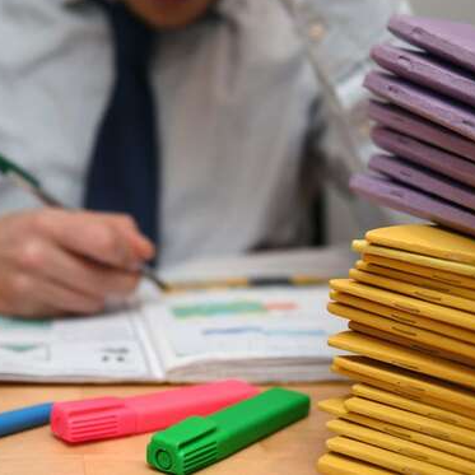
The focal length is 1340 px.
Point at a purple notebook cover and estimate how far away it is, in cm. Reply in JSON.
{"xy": [466, 148], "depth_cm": 75.7}
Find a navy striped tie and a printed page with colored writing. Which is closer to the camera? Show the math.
Navy striped tie: pixel (127, 131), depth: about 123.3 cm
Printed page with colored writing: pixel (133, 334), depth: about 98.1 cm
Depths: 98.1 < 123.3
Answer: printed page with colored writing
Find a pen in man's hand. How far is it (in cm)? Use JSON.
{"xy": [36, 190], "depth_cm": 108.0}
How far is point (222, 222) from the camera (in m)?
1.292
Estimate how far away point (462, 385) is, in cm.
75.1
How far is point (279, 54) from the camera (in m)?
1.295
